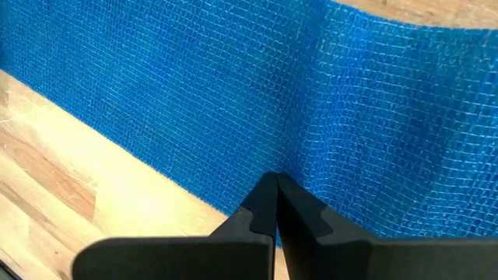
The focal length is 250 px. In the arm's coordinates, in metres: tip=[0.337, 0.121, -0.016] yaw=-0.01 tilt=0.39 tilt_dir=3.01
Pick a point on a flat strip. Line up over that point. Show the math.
Flat strip: at (195, 101)
Going straight down, the gripper lands at: (279, 180)
Gap right in the picture ≈ -0.042 m
Gap up in the picture ≈ 0.033 m
Picture right, in the arm's axes = (cos(yaw), sin(yaw)) = (cos(-0.01), sin(-0.01)) = (1.000, -0.010)
Picture up, in the arm's axes = (-sin(yaw), cos(yaw)) = (0.010, 1.000)
Move = gap right · picture right + gap up · picture up = -0.042 · (1.000, -0.010) + 0.033 · (0.010, 1.000) = (-0.042, 0.033) m
Goal = tip + move = (0.337, 0.121) + (-0.042, 0.033) = (0.295, 0.154) m
Distance to move = √((-0.042)² + 0.033²) = 0.053 m
Lined up to begin with (within 0.02 m)? 0.053 ≥ 0.02, so no
